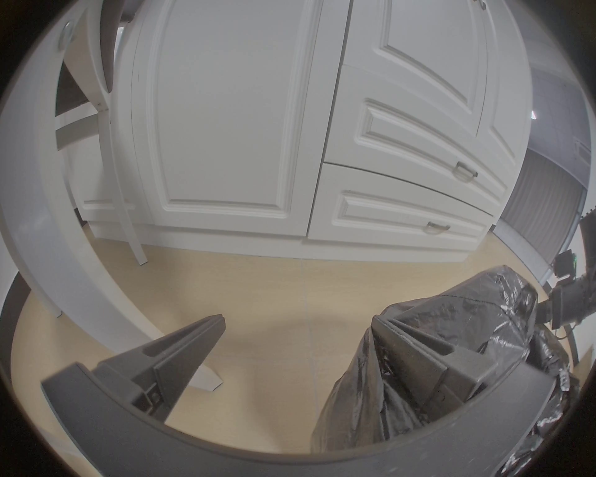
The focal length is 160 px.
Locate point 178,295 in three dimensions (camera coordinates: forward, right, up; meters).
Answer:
(0.295, -0.264, -0.126)

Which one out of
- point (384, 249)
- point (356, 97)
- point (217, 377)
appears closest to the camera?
point (217, 377)

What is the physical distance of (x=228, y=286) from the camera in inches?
13.41

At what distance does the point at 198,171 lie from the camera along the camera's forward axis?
0.899 ft

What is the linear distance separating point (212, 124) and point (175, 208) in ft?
0.675

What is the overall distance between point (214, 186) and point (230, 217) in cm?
7.7

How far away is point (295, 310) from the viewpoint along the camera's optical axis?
0.322m

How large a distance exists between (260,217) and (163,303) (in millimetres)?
291

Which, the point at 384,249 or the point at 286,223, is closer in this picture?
the point at 286,223

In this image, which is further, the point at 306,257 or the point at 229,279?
the point at 306,257

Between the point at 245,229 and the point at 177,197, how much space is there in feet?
0.569

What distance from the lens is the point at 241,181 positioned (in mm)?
296

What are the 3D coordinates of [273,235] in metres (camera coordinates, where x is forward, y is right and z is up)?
(0.388, -0.059, 0.008)

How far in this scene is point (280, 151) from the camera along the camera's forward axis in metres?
0.268

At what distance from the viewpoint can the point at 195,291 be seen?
0.314 meters

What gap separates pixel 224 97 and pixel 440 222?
609 mm

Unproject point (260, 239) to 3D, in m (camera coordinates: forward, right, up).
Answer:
(0.394, -0.091, -0.002)

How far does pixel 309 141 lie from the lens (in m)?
0.259

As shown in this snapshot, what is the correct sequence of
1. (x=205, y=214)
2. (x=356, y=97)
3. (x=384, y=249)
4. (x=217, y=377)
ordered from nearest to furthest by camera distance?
(x=217, y=377), (x=356, y=97), (x=205, y=214), (x=384, y=249)

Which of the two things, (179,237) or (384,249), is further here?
(384,249)

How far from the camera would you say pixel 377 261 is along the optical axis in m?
0.474

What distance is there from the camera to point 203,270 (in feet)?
1.186

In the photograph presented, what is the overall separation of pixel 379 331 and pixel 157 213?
1.552ft
